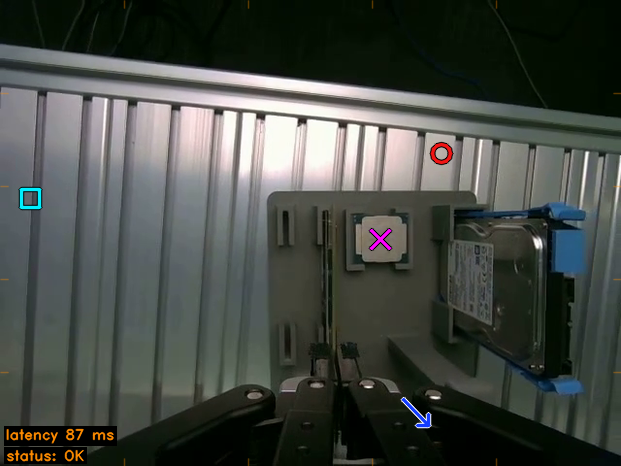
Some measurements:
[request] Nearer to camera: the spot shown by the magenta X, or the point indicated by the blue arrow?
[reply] The point indicated by the blue arrow, I think.
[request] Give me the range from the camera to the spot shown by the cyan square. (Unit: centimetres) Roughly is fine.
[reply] Maybe 35 centimetres.
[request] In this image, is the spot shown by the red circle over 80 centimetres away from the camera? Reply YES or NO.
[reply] NO
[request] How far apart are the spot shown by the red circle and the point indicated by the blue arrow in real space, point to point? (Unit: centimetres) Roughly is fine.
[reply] Best guess: 33 centimetres.
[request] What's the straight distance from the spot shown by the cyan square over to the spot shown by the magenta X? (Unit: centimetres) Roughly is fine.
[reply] Close to 33 centimetres.
